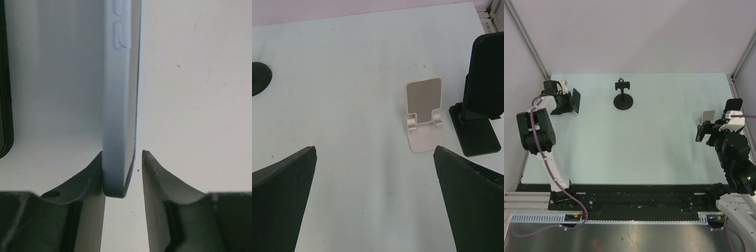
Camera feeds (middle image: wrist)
find the forward offset of the small white stand at x=423, y=113 from the fingertips along the gripper's pointing direction
Round it. Spell it out. -> Eighteen centimetres.
Tell me whether the tall black stand at x=478, y=140 is left or right of the end effector. -> Right.
Sideways distance, fingertips to the small white stand at x=423, y=113? Round it. Spell it out. -> Right: nine centimetres.
